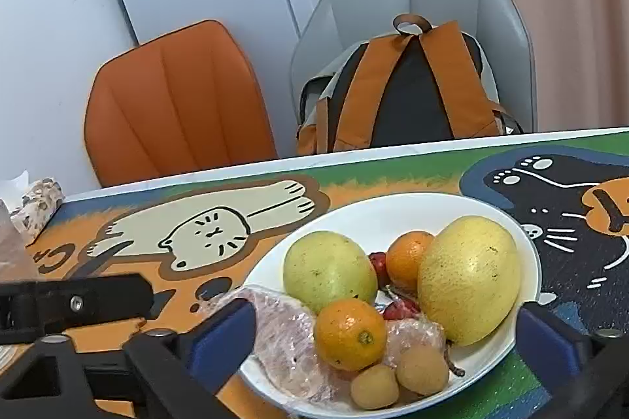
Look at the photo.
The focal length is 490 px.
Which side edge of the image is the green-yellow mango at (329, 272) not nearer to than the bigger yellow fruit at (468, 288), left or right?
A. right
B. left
A
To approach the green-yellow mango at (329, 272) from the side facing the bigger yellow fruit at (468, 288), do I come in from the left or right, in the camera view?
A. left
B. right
B
